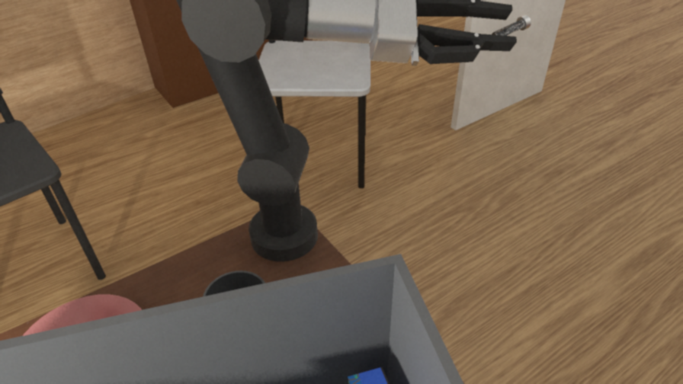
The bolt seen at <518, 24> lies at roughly 0.57m from the camera.
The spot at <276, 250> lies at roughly 0.79m from the camera.
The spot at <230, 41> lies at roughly 0.51m from the camera.
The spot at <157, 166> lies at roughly 2.25m from the camera.
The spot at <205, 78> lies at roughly 2.64m from the camera.
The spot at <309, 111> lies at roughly 2.57m from the camera.
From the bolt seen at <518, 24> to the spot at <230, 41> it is 0.32m.
